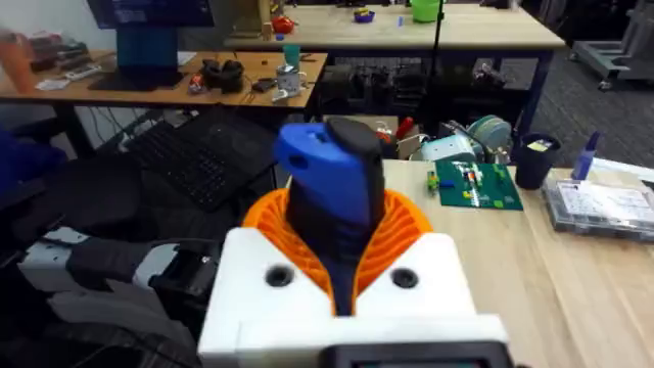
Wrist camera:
Operator: camera distance: the point at column 615, row 140 less than the point at column 41, row 238?
1) No
2) Yes
Robot: 1) No
Operator: Please estimate how far the point at column 424, row 48 lies from the point at column 615, row 140.
1) 0.37 meters
2) 3.55 meters
3) 0.79 meters
4) 1.67 meters
Robot: 4) 1.67 meters
Operator: depth from camera for the point at column 413, row 26
1) 4.88 meters
2) 2.37 meters
Robot: 2) 2.37 meters
Operator: In this picture, how far from the camera is the point at column 424, row 48?
1) 2.11 meters
2) 1.31 meters
Robot: 1) 2.11 meters
Operator: What's the depth to the point at column 16, row 118?
1) 0.87 meters
2) 1.73 meters
3) 3.45 meters
Robot: 2) 1.73 meters
